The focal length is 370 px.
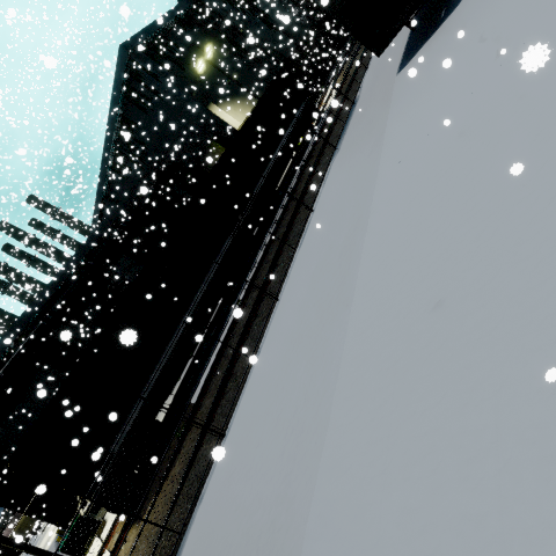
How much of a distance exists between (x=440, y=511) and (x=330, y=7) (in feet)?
46.0

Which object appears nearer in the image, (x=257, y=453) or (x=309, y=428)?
(x=309, y=428)

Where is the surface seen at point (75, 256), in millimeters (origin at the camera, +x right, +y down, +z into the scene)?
(-16620, -1767, 31070)

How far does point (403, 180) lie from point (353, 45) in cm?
3372

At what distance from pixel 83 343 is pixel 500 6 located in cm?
3099

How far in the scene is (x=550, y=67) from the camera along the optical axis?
500 cm

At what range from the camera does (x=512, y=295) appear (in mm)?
3509

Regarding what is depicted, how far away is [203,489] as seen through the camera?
8.38m

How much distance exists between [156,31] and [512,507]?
130 feet

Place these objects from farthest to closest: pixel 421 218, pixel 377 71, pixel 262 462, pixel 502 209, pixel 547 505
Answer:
1. pixel 377 71
2. pixel 262 462
3. pixel 421 218
4. pixel 502 209
5. pixel 547 505

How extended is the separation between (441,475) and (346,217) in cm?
801

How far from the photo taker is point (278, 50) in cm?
4206

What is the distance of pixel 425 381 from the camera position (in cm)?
393

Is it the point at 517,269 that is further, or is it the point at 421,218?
the point at 421,218

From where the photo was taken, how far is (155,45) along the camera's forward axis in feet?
107

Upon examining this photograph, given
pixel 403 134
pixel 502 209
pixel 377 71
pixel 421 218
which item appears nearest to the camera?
pixel 502 209

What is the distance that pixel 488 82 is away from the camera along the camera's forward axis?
6.43 m

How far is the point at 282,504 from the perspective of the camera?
5755 mm

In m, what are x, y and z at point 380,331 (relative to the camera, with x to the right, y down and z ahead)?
(1.45, 0.76, 5.18)

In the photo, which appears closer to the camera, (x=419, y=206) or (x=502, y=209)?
(x=502, y=209)

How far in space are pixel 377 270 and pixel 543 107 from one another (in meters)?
3.14

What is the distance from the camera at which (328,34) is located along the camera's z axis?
49.7 metres

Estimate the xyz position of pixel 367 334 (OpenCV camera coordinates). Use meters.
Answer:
(1.34, 0.83, 5.46)
